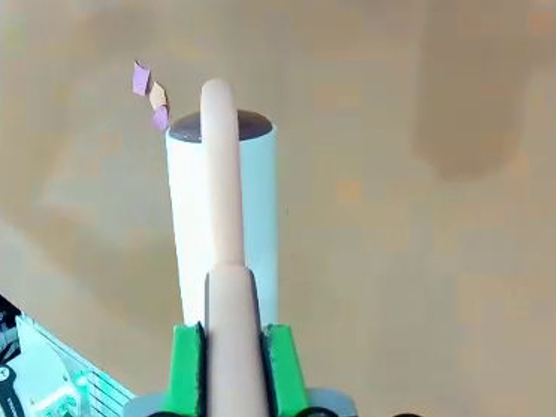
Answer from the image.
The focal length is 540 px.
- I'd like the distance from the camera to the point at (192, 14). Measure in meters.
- About 0.425 m from the camera.
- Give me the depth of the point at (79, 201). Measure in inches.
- Roughly 23.2 in.
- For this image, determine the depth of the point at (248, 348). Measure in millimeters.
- Roughly 152 mm from the viewpoint.
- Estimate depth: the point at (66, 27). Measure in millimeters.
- Around 543 mm.
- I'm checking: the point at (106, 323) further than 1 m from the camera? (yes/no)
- No.
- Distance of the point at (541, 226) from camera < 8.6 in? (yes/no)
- No.
